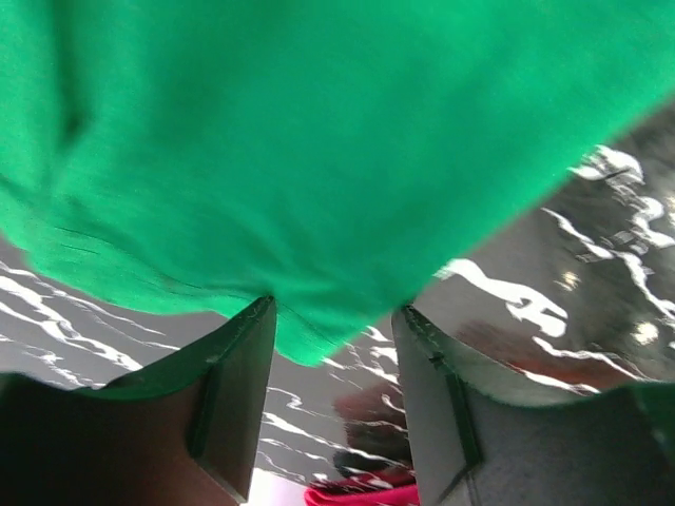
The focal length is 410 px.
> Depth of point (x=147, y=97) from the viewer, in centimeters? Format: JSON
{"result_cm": 10.2}
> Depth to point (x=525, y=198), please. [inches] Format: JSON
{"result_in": 4.3}
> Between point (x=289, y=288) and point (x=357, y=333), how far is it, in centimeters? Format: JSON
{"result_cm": 3.8}
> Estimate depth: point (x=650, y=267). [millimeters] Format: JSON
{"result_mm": 117}
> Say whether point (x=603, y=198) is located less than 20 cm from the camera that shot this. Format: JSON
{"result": true}
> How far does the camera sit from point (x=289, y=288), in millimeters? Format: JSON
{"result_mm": 143}
